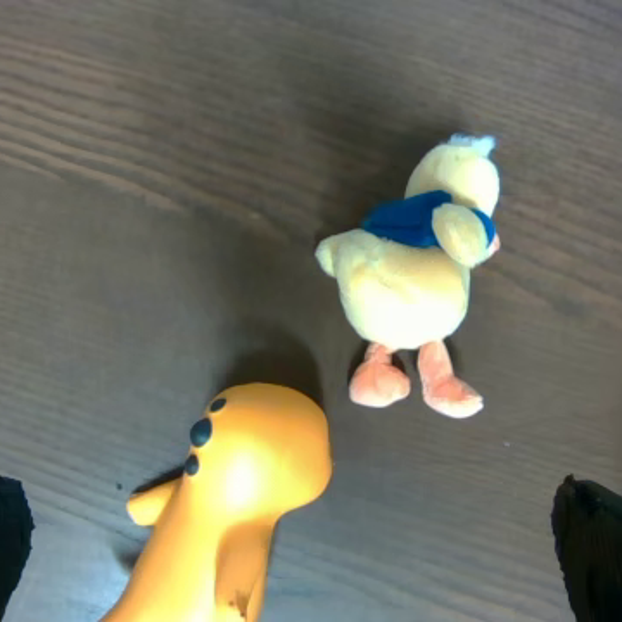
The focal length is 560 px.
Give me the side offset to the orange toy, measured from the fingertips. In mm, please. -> left by 12 mm
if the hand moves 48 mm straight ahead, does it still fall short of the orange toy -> yes
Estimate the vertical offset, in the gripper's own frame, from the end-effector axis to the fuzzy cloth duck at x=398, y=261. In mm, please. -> down by 23 mm
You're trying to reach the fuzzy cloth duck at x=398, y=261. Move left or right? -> right
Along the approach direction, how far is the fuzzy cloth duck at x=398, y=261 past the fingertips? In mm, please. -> 176 mm
